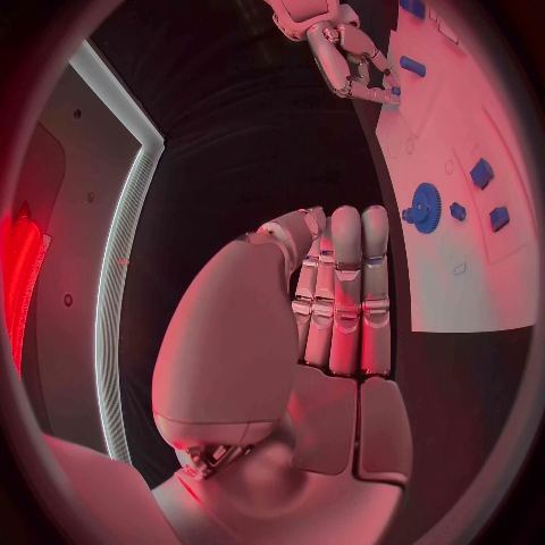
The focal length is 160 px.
Distance of the surface at [241, 201] from the lens? Give it in centimetres. Roughly is fine. Answer: 76
What distance is the surface at [244, 199] from the camera at? Give it in centimetres. Roughly is fine. Answer: 75
Can you measure the surface at [251, 173] to the surface at [199, 251]? Give it in centimetres. Roughly is fine. Answer: 47
which of the surface at [199, 251] and the surface at [162, 168] does the camera see from farther away Answer: surface at [162, 168]
Is the surface at [298, 200] more remote from the camera than the surface at [251, 173]? Write 1 for yes and 0 for no. Answer: 0
Tell me the distance from the viewpoint to the surface at [139, 310]. Give it in centimetres. Roughly is fine. Answer: 105
what's the real distance the surface at [162, 168] to the surface at [241, 201]
Give it in centimetres. Roughly is fine. Answer: 138
